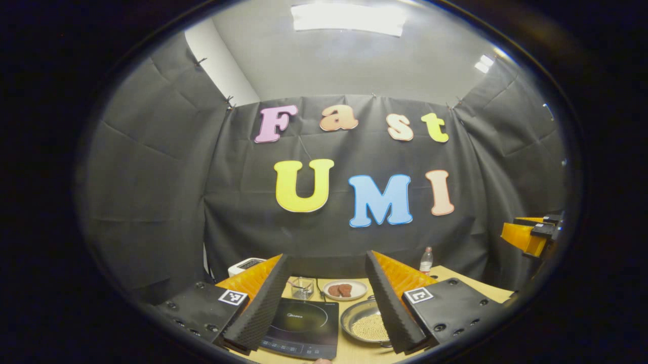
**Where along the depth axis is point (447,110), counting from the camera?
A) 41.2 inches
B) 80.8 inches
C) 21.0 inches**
A

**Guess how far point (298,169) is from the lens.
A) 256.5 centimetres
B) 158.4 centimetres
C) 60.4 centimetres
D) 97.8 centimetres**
D

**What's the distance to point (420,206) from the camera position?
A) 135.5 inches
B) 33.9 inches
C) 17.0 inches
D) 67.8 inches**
B

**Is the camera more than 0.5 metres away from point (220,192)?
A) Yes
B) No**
A

